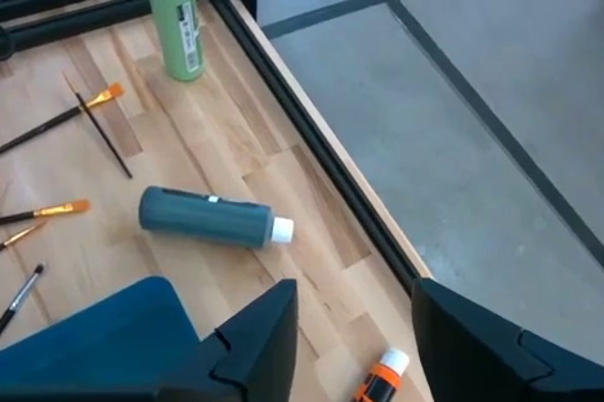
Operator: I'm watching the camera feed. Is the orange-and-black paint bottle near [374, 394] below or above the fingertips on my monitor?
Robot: Below
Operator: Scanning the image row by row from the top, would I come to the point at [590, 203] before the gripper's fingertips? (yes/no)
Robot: Yes
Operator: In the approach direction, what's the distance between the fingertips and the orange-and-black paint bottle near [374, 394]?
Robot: 23.7 cm
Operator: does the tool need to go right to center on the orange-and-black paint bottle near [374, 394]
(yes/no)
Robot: Yes
